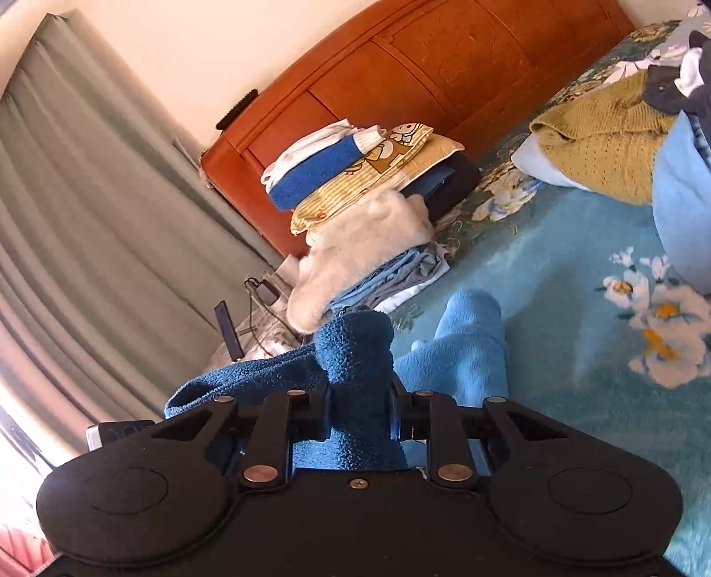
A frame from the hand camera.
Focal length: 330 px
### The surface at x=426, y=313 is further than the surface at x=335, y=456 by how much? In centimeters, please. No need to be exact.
41

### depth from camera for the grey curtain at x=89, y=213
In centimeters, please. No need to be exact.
104

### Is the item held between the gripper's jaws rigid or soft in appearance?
Soft, like fabric

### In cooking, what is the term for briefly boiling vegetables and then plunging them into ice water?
Blanching

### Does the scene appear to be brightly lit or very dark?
Brightly lit

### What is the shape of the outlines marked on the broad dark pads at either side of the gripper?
Round or oval

